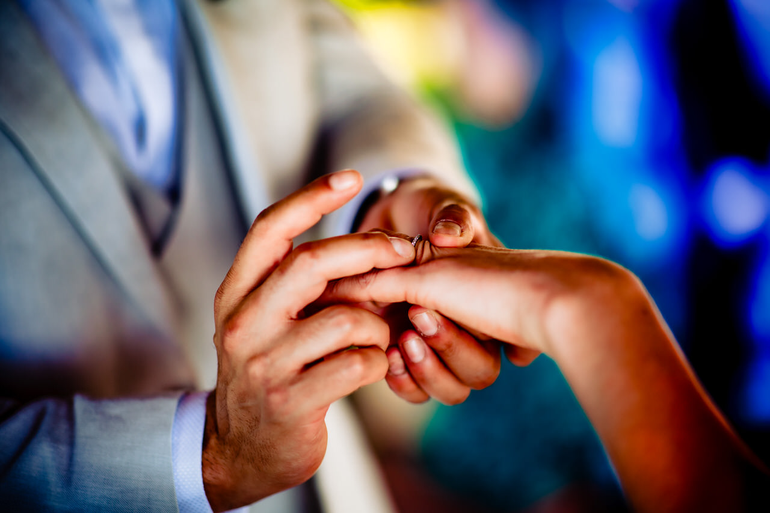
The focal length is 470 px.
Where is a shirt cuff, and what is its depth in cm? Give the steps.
Location: (189, 454)
Endpoints: (187, 394), (192, 512)
Size in the image = √((192 - 187)² + (512 - 394)²) = 118 px
Physical size ≈ 6.3 cm
Depth = focal length × physical size / size in the image = 470 × 6.3 / 118 = 25.1 cm
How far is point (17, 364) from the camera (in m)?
0.286
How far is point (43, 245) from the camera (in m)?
0.288
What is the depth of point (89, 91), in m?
0.348
